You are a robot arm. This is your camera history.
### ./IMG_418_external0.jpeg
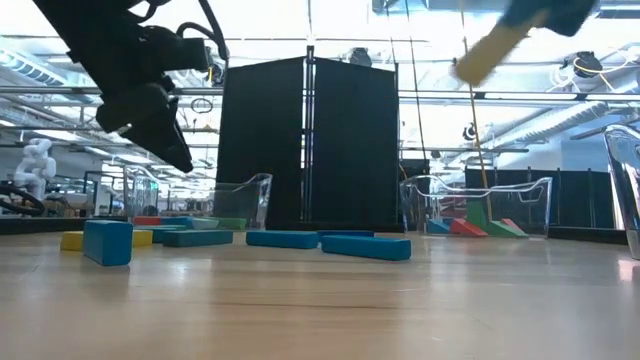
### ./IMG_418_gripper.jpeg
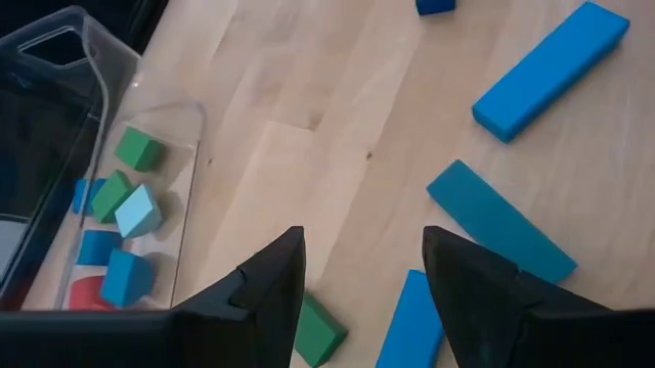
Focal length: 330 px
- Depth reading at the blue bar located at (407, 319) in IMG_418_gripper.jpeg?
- 169mm
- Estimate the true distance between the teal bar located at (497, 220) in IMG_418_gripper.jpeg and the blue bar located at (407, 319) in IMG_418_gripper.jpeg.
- 67mm
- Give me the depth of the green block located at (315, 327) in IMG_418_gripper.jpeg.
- 188mm
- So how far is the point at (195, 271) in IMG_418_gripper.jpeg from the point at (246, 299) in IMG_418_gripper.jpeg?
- 216mm
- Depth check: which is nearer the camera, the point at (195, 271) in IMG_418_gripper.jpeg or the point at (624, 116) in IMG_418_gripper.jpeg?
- the point at (624, 116) in IMG_418_gripper.jpeg
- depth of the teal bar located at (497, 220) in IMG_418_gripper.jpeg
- 164mm
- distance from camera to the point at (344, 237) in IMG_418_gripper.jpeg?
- 210mm
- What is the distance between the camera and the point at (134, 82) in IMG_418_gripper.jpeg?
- 357mm
